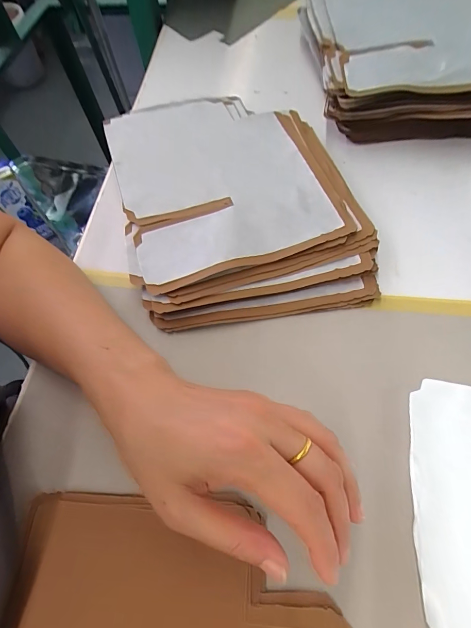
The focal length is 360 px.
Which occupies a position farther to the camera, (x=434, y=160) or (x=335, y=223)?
(x=434, y=160)

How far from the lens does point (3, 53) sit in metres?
0.812

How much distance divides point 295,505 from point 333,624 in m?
0.113

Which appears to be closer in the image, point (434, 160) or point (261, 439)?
point (261, 439)

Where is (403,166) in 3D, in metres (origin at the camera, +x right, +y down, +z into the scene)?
(0.182, -0.159, 0.385)

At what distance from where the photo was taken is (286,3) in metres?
0.543

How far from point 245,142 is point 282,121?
0.175 feet

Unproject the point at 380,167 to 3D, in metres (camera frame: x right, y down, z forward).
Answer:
(0.158, -0.159, 0.387)

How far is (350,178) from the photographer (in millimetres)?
396

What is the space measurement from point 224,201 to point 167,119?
0.147 meters

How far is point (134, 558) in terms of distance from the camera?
227 mm

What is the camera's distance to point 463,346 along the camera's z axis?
11.12 inches

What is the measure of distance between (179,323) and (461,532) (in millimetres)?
243

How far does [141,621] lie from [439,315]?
304 millimetres

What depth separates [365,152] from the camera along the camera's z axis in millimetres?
399

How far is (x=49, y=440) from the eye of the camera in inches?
10.40

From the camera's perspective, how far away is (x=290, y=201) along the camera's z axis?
33.3 cm

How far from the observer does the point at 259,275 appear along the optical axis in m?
0.306

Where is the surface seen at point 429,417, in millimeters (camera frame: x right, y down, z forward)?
(139, 75, 255)

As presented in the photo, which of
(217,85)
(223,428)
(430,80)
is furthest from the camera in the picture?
(217,85)

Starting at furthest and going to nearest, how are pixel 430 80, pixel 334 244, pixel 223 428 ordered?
1. pixel 430 80
2. pixel 334 244
3. pixel 223 428

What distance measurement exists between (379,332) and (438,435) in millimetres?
87

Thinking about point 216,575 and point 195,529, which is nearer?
point 195,529
